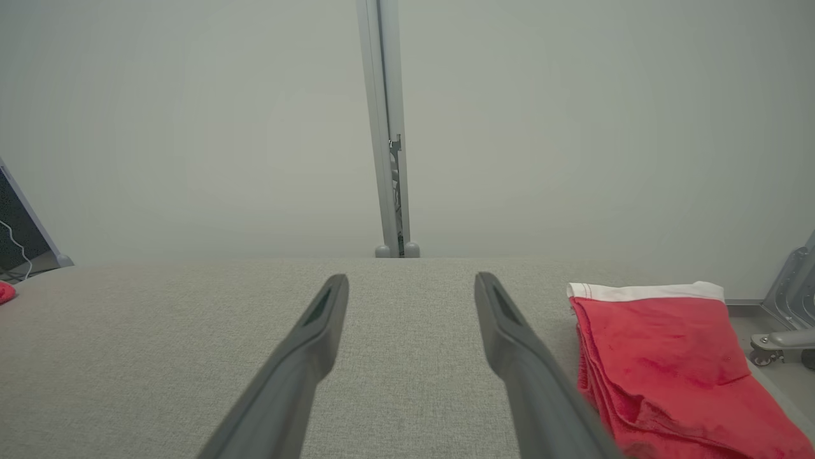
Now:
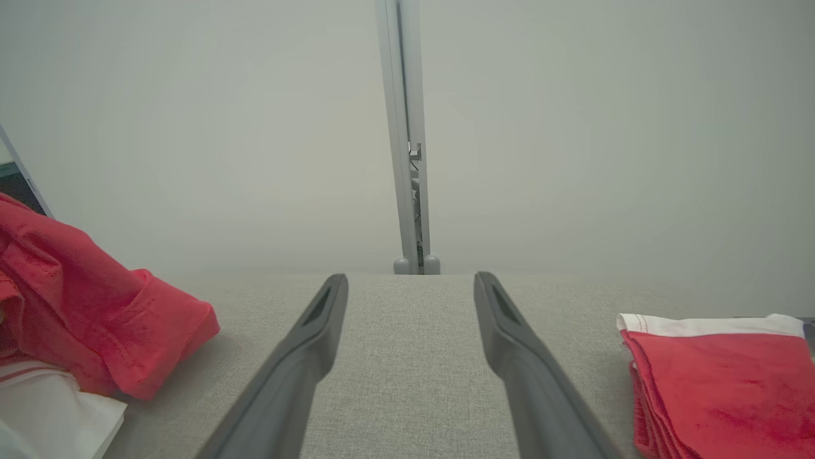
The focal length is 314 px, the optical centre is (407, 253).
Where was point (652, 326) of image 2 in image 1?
[596, 293]
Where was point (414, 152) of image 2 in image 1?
[391, 142]
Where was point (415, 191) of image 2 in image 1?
[396, 182]
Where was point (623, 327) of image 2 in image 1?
[571, 295]
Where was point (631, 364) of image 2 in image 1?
[577, 325]
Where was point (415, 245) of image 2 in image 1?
[396, 234]
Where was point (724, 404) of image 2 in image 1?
[651, 354]
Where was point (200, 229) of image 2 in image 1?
[182, 218]
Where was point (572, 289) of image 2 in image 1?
[535, 269]
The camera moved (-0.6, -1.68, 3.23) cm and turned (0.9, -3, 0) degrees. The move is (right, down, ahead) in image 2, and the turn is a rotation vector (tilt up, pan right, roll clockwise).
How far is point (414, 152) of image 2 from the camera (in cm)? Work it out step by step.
Match in image 1: (391, 142)
Lens distortion: small
With the camera's turn undone = (391, 142) rotated by (-0.9, 3, 0) degrees = (407, 148)
Disparity in x = 407 - 414 = -7 px, too small to triangulate
Estimated depth ≈ 65.3 cm
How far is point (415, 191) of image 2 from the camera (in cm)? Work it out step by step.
Match in image 1: (396, 182)
Lens distortion: small
With the camera's turn undone = (396, 182) rotated by (-0.9, 3, 0) degrees = (412, 187)
Disparity in y = 187 - 191 = -4 px, too small to triangulate
Estimated depth ≈ 69.3 cm
